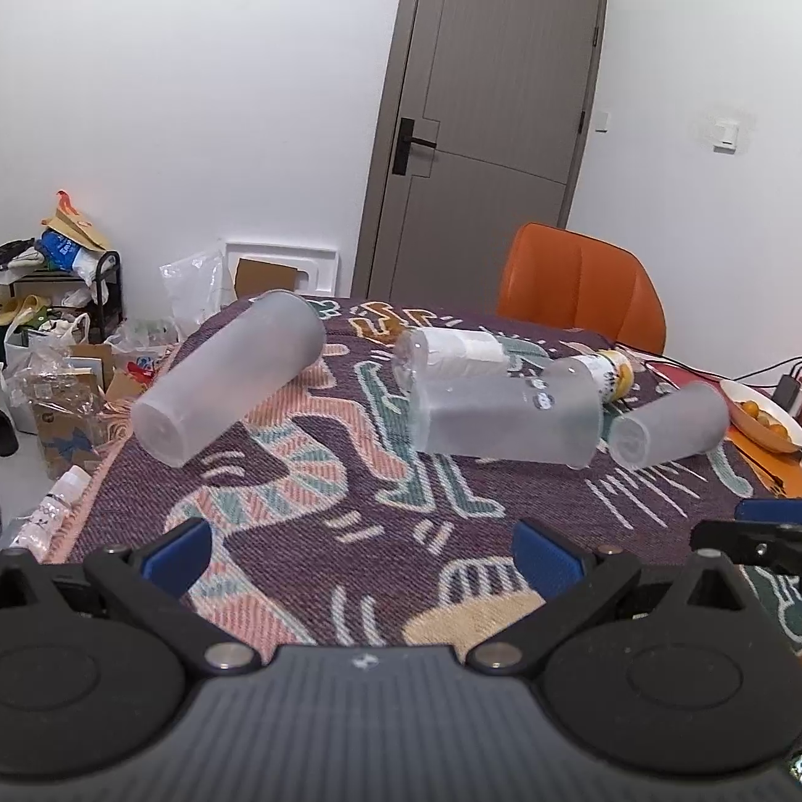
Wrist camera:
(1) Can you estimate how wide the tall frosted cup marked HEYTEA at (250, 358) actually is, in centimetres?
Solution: 6.6 cm
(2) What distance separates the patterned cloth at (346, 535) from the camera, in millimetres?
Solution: 286 mm
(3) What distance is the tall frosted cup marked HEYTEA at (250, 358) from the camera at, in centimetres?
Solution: 36.0 cm
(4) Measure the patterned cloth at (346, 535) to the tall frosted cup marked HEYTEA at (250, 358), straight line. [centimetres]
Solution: 16.3 cm
